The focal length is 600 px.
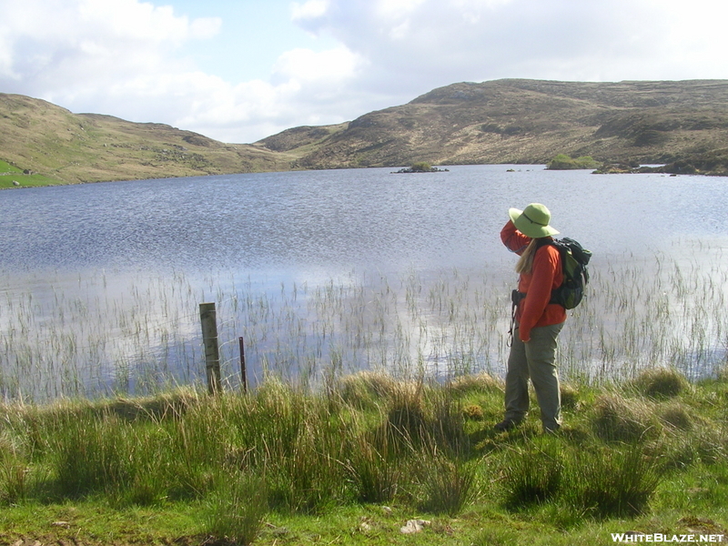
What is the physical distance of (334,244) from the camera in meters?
22.9

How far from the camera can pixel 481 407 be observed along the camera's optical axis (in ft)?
23.5

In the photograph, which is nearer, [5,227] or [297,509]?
[297,509]

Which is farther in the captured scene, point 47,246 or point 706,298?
point 47,246

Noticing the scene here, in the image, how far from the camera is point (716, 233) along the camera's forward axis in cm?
2138

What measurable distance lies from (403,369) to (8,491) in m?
5.85

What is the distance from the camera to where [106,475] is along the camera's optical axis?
483 cm

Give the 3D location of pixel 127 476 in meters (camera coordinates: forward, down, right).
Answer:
(4.84, 1.64, -1.90)

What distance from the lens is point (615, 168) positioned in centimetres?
6288

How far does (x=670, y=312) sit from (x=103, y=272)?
16.0 m

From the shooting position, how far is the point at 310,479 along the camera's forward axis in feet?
15.3

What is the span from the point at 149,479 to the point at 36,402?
4.87 meters

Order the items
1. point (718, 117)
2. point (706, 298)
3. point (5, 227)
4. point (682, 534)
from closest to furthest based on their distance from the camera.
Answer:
point (682, 534) < point (706, 298) < point (5, 227) < point (718, 117)

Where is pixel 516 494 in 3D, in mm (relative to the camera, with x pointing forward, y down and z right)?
(4605, 1697, 1167)

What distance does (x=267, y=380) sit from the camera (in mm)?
6605

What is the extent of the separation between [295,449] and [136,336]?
794cm

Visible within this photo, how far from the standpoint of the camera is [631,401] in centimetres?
632

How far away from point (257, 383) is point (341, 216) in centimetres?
2590

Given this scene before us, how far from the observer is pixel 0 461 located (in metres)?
5.08

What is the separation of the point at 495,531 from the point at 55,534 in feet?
9.70

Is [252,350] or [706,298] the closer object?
[252,350]

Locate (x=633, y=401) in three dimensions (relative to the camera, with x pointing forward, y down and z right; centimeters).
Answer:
(631, 135, 283)

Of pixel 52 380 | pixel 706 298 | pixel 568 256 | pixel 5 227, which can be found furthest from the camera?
pixel 5 227
